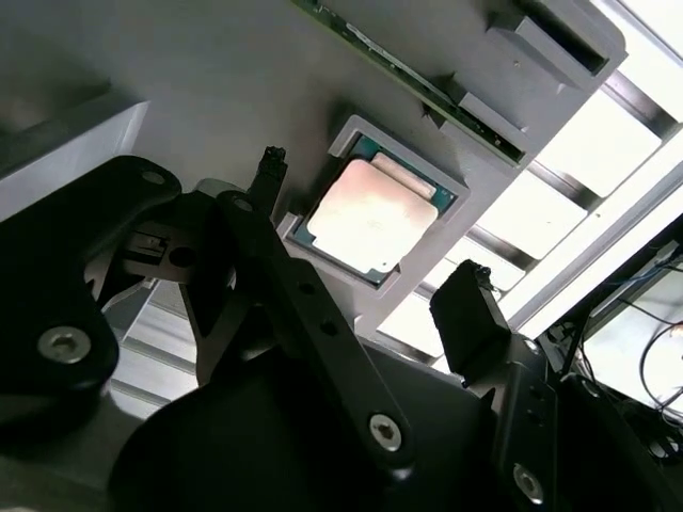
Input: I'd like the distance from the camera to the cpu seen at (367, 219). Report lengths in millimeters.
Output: It's 171 millimeters away.
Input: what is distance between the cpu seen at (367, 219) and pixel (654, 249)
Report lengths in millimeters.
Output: Approximately 1058 millimeters.
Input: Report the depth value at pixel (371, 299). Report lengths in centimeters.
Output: About 21.1 centimeters from the camera.
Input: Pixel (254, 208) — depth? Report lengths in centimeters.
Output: Roughly 11.1 centimeters from the viewpoint.
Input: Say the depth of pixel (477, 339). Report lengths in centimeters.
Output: Somewhere near 12.4 centimeters.
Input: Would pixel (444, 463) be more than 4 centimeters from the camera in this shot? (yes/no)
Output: yes
